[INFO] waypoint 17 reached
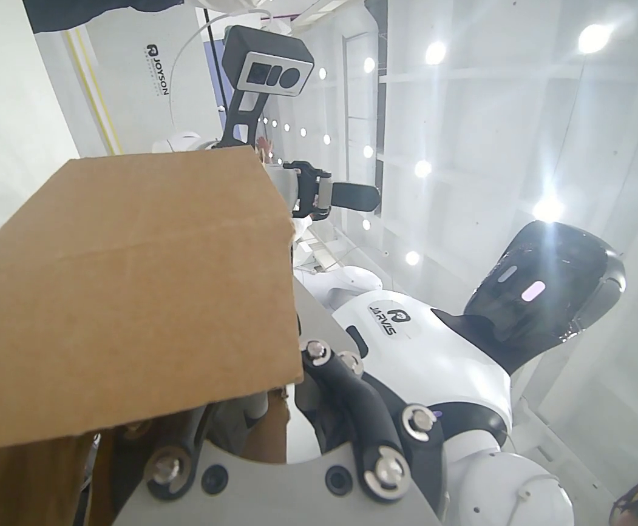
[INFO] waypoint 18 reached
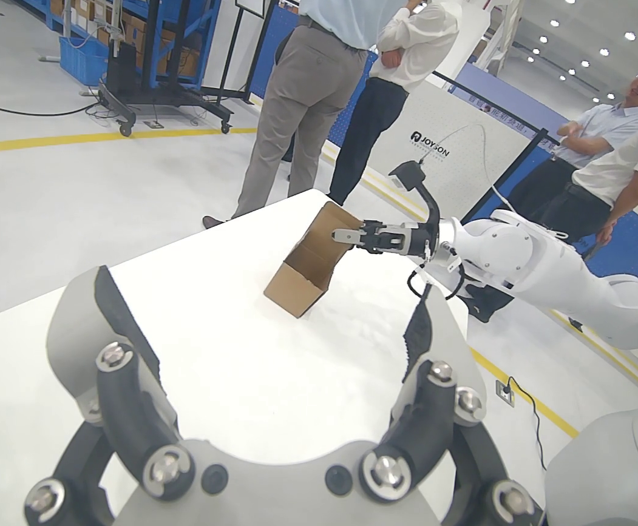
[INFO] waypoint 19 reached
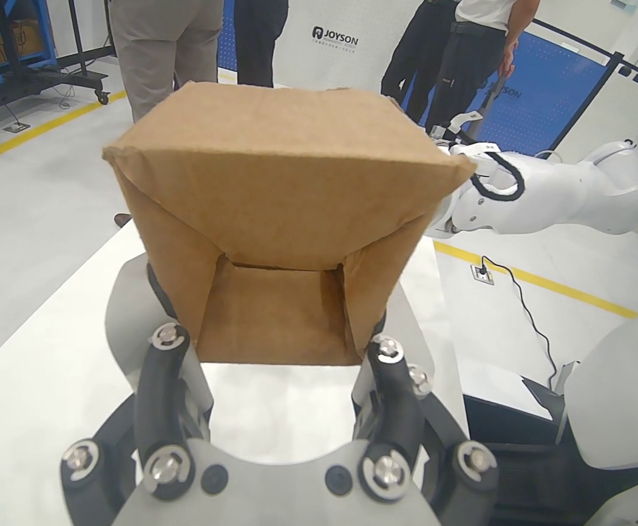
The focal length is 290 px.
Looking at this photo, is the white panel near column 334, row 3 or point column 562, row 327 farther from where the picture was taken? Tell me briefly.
The white panel near column 334, row 3, I'd say.
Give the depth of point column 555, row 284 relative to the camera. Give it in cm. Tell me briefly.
Looks like 191 cm.
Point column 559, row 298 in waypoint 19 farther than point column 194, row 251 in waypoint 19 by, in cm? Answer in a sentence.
I'd say 174 cm.
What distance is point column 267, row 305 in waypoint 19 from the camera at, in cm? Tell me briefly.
About 11 cm.
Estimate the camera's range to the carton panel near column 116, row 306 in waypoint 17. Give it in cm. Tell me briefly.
Approximately 5 cm.
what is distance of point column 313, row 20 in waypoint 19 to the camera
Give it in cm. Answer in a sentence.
It's 249 cm away.
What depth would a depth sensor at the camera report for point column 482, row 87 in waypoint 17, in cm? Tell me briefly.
Estimated at 408 cm.
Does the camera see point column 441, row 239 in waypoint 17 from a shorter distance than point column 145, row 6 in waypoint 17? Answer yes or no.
no
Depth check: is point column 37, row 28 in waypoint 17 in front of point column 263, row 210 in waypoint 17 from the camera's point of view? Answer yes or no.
no
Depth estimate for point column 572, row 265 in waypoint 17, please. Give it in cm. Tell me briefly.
Estimated at 46 cm.
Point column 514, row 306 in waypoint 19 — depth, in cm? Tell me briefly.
Somewhere near 164 cm.
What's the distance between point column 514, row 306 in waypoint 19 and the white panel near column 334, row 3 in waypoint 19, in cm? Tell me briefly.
Looks like 263 cm.
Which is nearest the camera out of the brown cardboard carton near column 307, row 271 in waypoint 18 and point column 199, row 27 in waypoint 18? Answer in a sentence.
It looks like the brown cardboard carton near column 307, row 271 in waypoint 18 is nearer.
